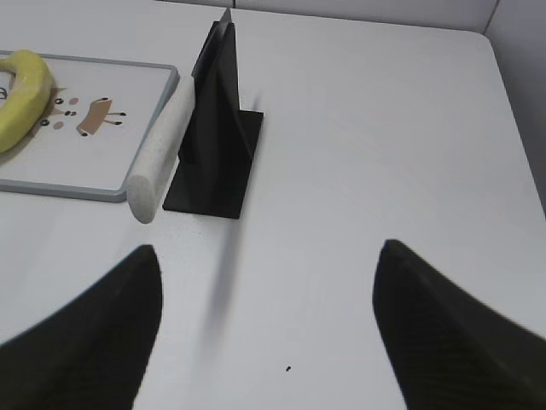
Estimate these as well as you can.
distance from camera to point column 23, row 22? -> 60.9 cm
What distance separates point column 169, row 96 from the camera? -> 52.1 cm
Identify whichever of point column 498, row 368 and point column 117, row 284 lies farther from the camera. -> point column 117, row 284
Compute the depth of point column 476, row 143 in camera coordinates. -> 48.3 cm
Guess how far point column 315, row 280 is from the lens. -> 37.5 cm
Length of the straight line joining point column 464, row 196 and point column 169, row 96? -> 36.0 cm
Estimate the camera's range to point column 464, row 196. -> 43.6 cm
